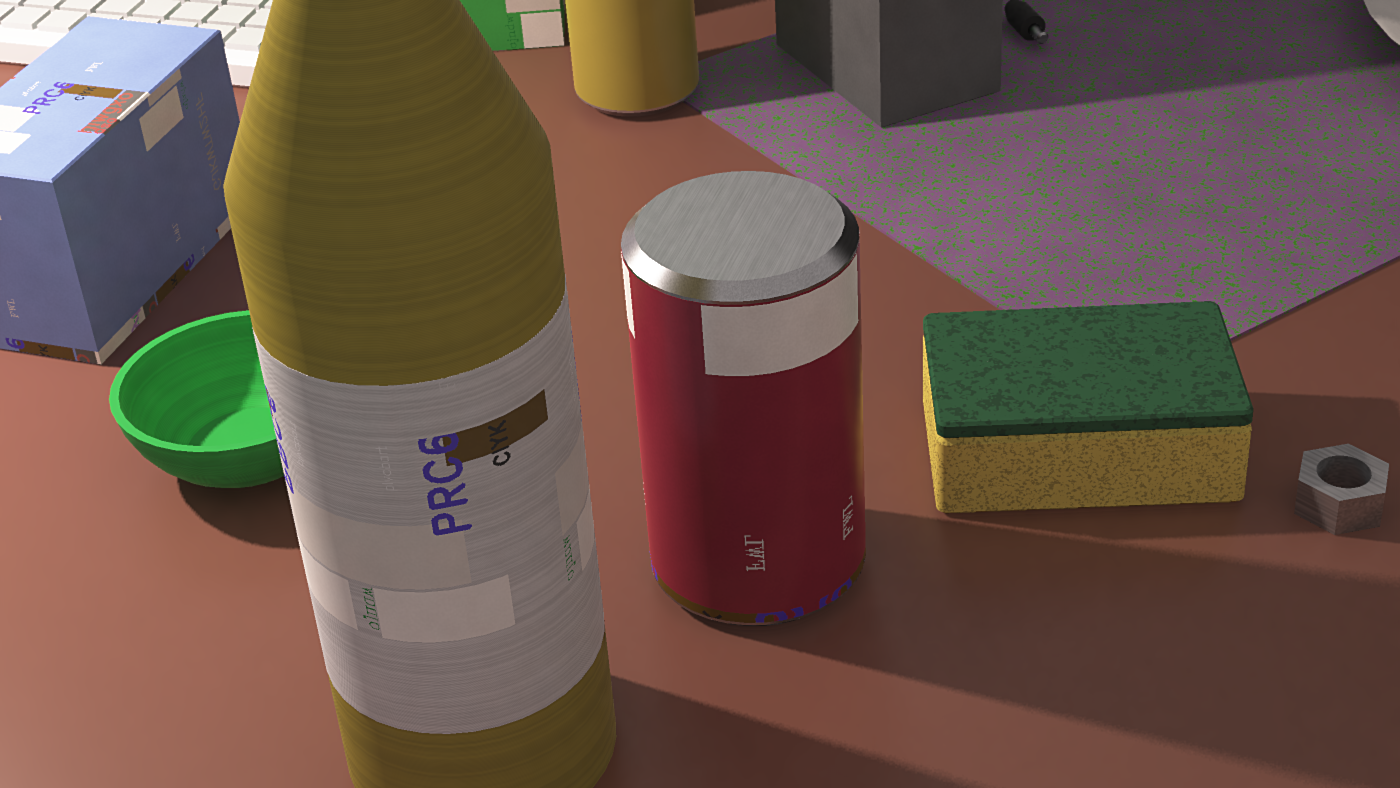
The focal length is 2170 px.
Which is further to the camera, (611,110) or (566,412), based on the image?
(611,110)

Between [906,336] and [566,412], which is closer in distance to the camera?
[566,412]

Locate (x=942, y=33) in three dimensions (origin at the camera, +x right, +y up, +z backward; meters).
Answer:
(0.098, 0.145, -0.872)

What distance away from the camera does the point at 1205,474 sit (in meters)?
0.669

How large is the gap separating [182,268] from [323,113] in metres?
0.371

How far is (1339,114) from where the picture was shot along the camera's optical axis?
2.854 ft

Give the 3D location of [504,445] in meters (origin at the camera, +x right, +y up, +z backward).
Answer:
(-0.046, -0.012, -0.513)

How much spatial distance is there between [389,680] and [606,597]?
120 millimetres

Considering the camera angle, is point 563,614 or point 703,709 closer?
point 563,614

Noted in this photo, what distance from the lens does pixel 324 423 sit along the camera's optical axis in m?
0.505

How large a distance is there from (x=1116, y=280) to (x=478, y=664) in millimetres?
332

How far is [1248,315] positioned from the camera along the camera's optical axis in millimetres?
758

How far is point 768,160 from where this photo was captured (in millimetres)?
870

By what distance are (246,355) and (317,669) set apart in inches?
5.86

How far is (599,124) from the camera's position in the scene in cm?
90.3

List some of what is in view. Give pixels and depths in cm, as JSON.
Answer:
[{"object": "box", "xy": [109, 181], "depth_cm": 76.6}, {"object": "plug", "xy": [1026, 21], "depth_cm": 93.2}]

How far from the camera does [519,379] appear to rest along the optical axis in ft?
1.663

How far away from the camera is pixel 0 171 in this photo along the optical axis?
74.0cm
